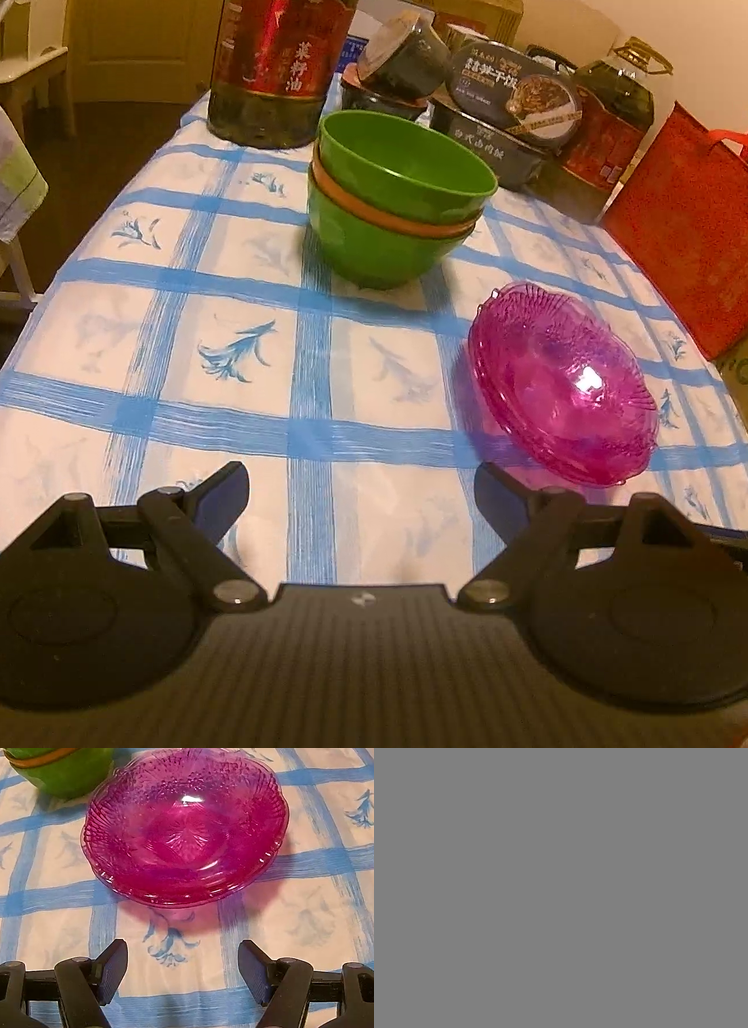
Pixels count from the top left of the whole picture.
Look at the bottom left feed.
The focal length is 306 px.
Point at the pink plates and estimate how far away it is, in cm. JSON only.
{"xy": [183, 824], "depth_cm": 31.1}
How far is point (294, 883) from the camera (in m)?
0.258
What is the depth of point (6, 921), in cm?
28.0
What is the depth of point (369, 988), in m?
0.074
